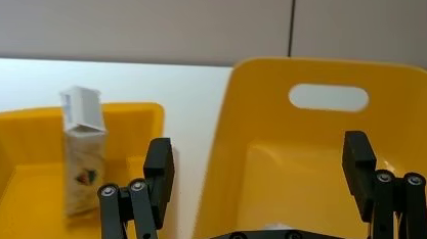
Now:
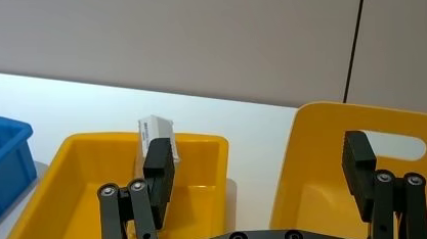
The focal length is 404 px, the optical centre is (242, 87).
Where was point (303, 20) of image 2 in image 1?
out of view
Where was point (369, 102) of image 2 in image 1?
[313, 56]
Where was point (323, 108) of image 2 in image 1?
[260, 65]
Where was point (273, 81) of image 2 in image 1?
[214, 40]
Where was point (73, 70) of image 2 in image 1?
out of view
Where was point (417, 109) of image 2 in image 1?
[361, 60]
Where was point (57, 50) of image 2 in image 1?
out of view
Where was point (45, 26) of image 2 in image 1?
out of view
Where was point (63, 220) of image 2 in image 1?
out of view
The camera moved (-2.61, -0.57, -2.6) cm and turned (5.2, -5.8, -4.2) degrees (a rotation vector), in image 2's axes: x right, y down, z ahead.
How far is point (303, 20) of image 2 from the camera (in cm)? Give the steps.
Same point in image 1: out of view, so can't triangulate
Depth ≈ 56.0 cm
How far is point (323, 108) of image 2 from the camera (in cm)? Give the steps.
Same point in image 1: (260, 65)
Lens distortion: small
Corrected for the turn = (260, 65) rotated by (-5.2, 5.8, 4.2) degrees = (302, 105)
Shift in x = 302 - 323 = -21 px
Pixels from centre = 302 - 242 = 60 px
Depth = (focal length · move right - pixels from centre · move ahead) / shift = (404 · (-2.61) - 60 · (-2.6)) / (-21) = (-1054.44 - (-156)) / (-21) = -898.44 / (-21) = 42.8 cm
